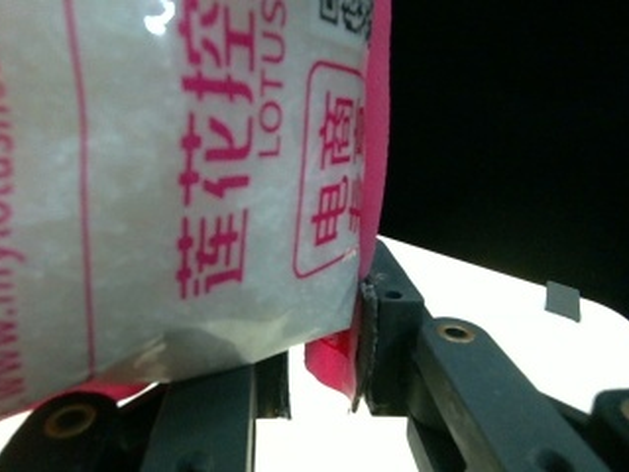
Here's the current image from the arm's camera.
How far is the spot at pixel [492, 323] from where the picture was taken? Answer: 27.4 centimeters
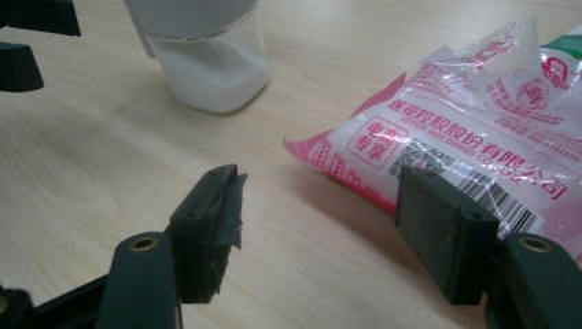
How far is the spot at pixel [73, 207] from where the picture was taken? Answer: 19.7 centimeters
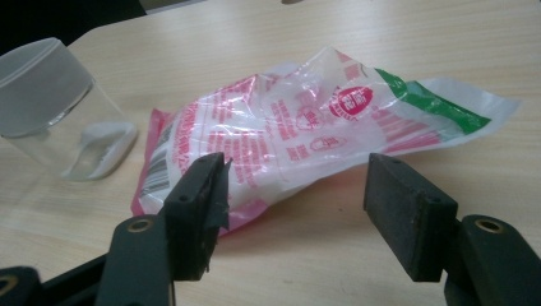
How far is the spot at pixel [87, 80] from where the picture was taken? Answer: 23.1 centimeters
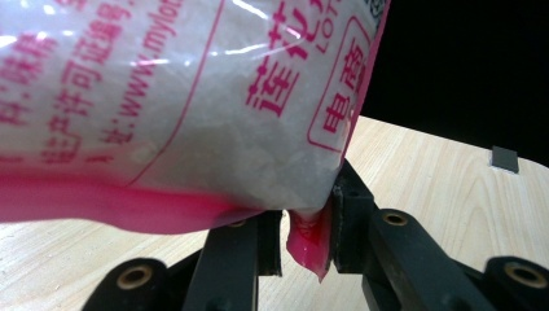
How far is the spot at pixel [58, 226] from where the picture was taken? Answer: 17.8 centimeters
